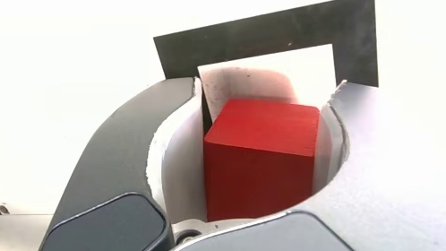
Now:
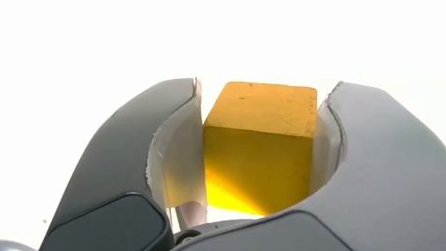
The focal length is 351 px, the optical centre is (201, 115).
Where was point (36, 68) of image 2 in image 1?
out of view
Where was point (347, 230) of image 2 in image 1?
on the gripper
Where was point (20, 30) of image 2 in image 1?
out of view
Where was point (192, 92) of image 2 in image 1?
moved
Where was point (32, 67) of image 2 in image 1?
out of view
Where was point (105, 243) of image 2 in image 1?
on the gripper
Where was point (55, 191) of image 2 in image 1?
out of view
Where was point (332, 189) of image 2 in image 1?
on the gripper
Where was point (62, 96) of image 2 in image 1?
out of view
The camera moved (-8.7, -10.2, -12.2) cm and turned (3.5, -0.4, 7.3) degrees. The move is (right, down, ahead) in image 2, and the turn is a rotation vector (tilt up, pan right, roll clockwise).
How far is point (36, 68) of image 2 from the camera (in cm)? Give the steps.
In image 1: out of view, so can't triangulate
Depth by eye ≈ 27.4 cm
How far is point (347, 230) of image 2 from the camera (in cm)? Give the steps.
In image 1: it moves with the camera, so can't triangulate
Depth by eye ≈ 5.8 cm
